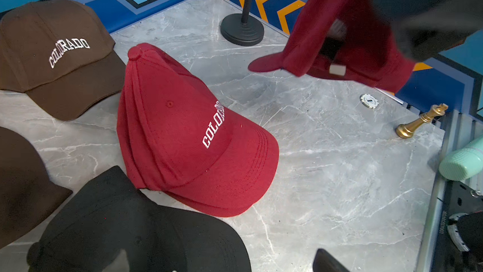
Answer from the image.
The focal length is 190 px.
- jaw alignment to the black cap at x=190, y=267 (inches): 2 left; 5 down
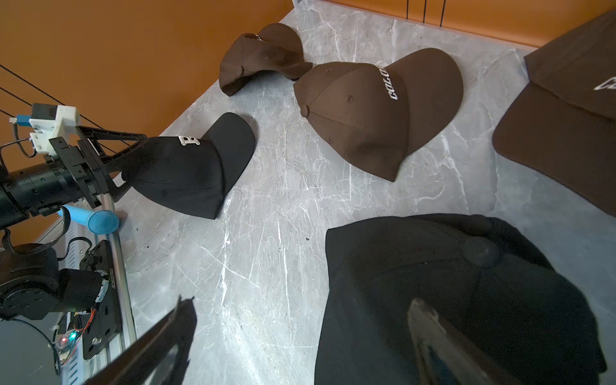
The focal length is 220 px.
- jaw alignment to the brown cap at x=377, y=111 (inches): 4 right; 2 up
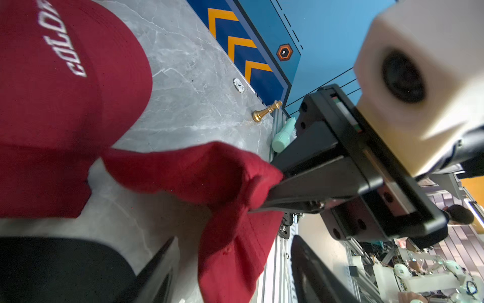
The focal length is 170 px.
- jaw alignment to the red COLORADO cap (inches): 5 left; 3 up
